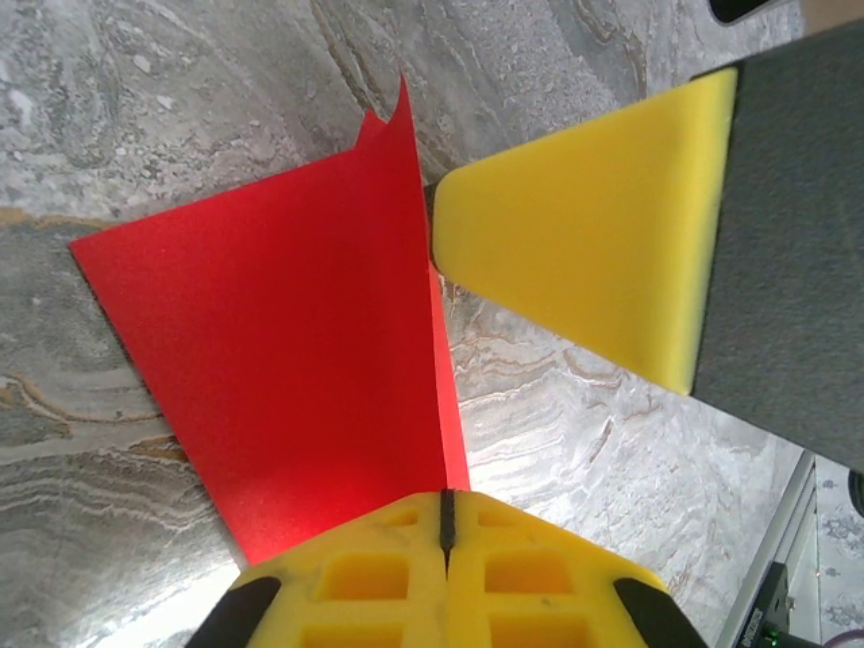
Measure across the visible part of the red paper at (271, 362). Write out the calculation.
Real size ≈ 6.7 cm
Endpoints: (164, 414), (436, 285)
Size in the image = sqrt((436 - 164)^2 + (414 - 285)^2) = 301 px
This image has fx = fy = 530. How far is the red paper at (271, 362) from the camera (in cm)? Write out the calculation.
Distance = focal length * real size / size in the image = 530 * 6.7 / 301 = 11.8 cm
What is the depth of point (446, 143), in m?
0.152
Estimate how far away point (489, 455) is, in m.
0.168
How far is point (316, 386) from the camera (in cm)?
11.6
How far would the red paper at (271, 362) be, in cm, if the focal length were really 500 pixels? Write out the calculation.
Distance = focal length * real size / size in the image = 500 * 6.7 / 301 = 11.1 cm
